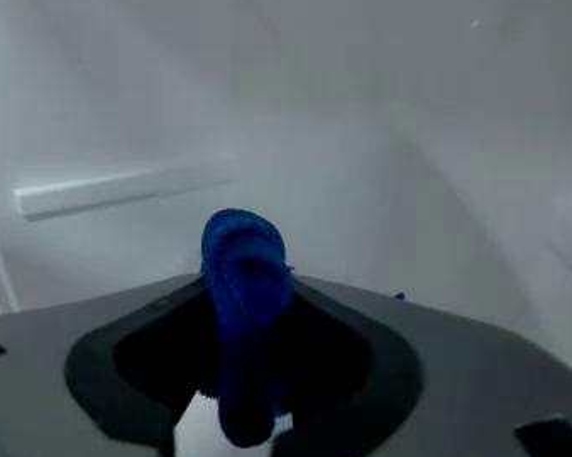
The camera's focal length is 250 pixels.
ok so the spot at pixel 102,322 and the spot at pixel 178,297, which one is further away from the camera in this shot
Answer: spot at pixel 178,297
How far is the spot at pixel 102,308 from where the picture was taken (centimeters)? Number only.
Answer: 6.9
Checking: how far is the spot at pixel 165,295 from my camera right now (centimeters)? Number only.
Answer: 8.5
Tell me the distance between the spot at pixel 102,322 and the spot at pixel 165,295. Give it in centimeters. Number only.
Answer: 2.4
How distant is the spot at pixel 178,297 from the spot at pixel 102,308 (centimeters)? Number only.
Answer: 2.5
